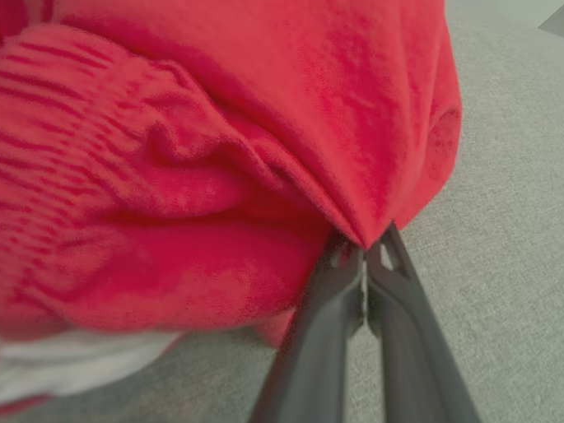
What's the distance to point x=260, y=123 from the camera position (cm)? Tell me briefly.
Point x=260, y=123 sits 8.5 cm from the camera.

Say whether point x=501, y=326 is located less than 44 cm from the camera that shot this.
Yes.

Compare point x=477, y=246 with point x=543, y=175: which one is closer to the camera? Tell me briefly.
Looking at point x=477, y=246 and point x=543, y=175, what sits nearer the lens is point x=477, y=246.

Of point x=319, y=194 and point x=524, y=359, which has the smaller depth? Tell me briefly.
Looking at point x=319, y=194 and point x=524, y=359, the camera sits closer to point x=319, y=194.

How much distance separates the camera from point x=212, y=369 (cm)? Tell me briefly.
Measured from the camera, point x=212, y=369 is 13.0 cm away.

